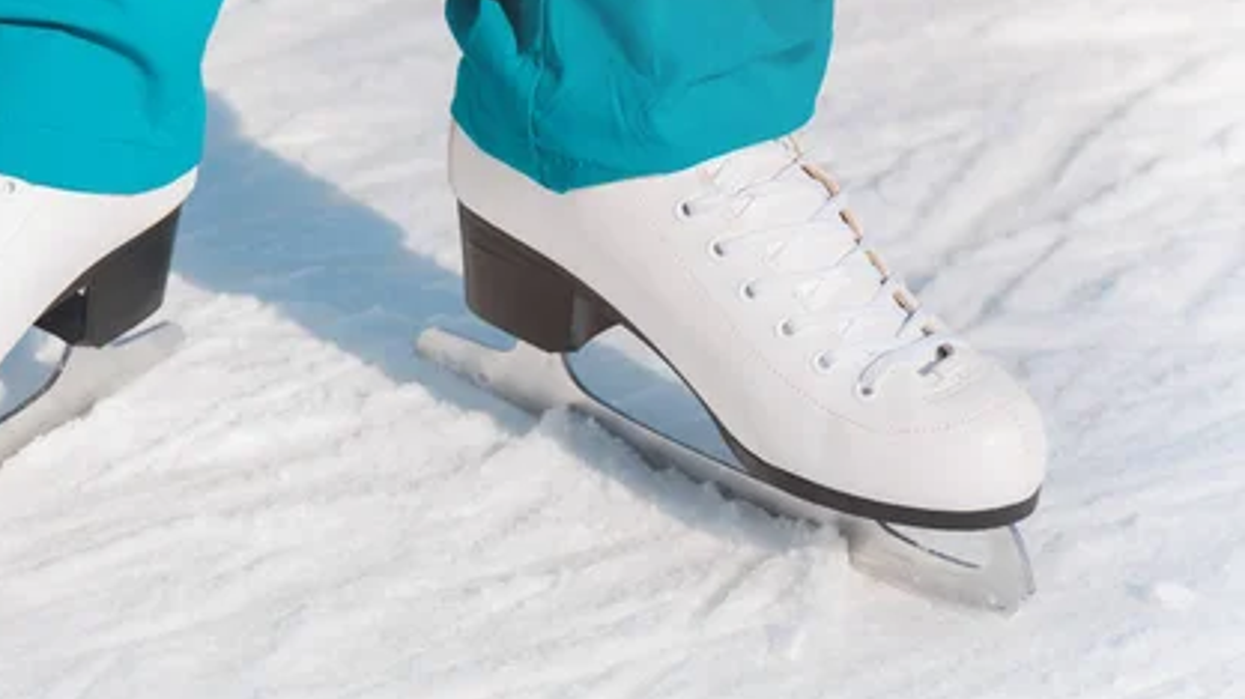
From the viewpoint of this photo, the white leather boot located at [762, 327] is 4.7 ft away.
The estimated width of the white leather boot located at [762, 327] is 0.3 ft.
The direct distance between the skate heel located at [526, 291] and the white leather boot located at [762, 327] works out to 0.4 ft.
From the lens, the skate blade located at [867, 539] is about 4.7 ft away.
